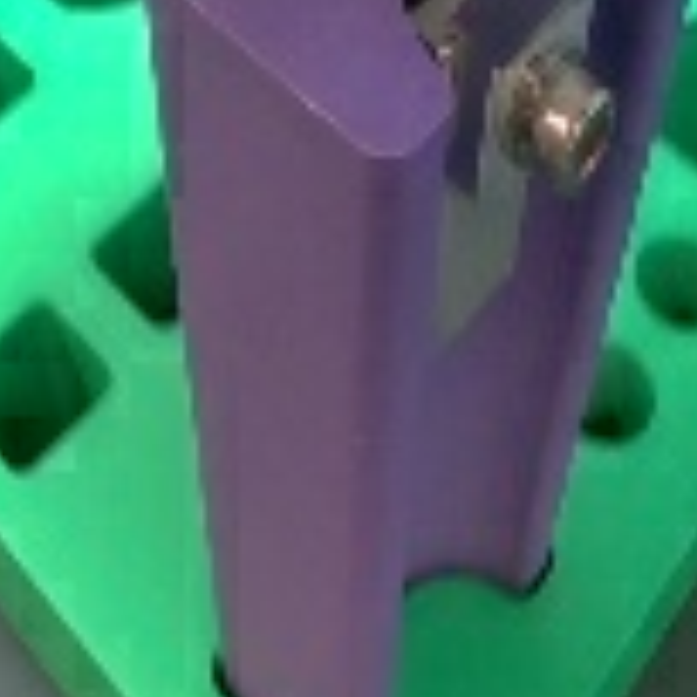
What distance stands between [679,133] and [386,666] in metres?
0.190

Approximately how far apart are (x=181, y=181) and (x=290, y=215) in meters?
0.019

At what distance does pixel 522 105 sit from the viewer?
0.121 m

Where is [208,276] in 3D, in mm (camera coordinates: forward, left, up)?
(134, 18, 7)

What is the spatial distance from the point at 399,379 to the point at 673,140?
214 mm

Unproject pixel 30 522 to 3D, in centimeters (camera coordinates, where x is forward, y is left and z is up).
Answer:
(21.0, 6.3, -2.6)

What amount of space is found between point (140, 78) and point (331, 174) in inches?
6.91

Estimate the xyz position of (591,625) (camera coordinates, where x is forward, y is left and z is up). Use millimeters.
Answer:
(202, -46, -40)

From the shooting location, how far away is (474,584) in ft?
0.673

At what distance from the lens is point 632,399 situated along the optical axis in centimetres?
23.7

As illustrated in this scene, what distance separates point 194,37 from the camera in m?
0.114

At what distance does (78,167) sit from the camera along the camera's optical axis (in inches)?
10.07

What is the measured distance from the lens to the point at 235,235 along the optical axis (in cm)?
12.5

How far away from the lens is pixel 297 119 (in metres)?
0.107

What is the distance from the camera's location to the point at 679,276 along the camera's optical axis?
0.838 ft

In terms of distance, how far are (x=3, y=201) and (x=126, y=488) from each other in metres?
0.069

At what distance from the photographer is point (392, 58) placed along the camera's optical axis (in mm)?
108

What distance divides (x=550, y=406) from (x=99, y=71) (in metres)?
0.145
